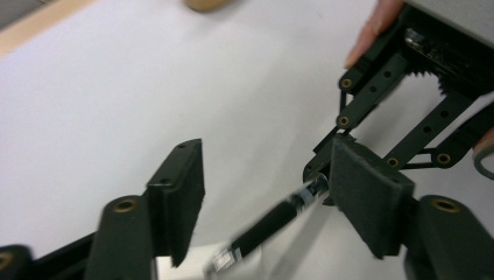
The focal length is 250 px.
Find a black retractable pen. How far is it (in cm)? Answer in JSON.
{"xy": [293, 207], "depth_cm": 15.6}
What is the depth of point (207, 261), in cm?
15.1
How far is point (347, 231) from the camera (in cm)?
17.6
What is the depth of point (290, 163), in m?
0.206
